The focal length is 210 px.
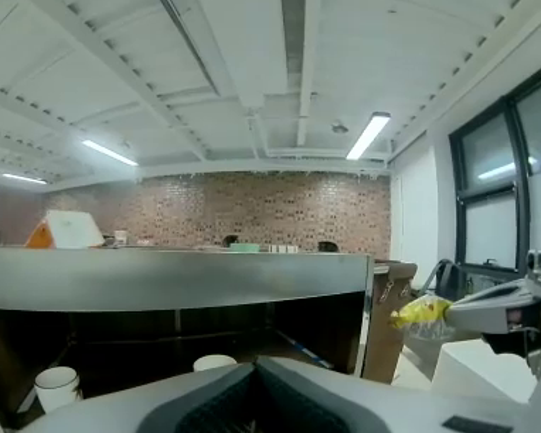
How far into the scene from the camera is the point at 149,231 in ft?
12.40

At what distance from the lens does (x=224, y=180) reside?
3974 mm

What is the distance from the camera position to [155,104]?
2364mm

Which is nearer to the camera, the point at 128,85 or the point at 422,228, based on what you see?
the point at 128,85

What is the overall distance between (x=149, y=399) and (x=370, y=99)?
3.20 meters

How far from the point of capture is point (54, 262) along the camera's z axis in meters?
0.18

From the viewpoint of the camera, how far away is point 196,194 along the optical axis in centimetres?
391.9

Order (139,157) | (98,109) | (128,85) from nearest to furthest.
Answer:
(128,85), (98,109), (139,157)

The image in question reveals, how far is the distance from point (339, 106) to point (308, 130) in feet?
2.35

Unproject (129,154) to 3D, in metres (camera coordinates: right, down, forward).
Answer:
(-2.305, -1.117, 3.171)

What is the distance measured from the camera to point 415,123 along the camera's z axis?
282.2 centimetres

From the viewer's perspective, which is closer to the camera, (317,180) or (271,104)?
(271,104)

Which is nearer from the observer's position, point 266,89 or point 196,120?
point 266,89

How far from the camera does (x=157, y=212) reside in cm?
384.7

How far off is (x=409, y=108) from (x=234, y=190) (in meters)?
3.04

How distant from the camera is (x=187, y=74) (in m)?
2.10

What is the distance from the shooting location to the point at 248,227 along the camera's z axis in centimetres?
383.7

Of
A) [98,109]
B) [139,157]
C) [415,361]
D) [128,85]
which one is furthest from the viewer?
[139,157]

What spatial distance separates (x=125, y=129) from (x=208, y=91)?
5.244ft

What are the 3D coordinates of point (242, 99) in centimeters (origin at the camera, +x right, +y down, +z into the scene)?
(-26.4, -121.3, 213.1)

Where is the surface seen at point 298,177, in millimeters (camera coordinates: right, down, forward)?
(508, -722, 3991)

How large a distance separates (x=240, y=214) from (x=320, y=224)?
4.807 ft

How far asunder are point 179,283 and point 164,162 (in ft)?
14.06
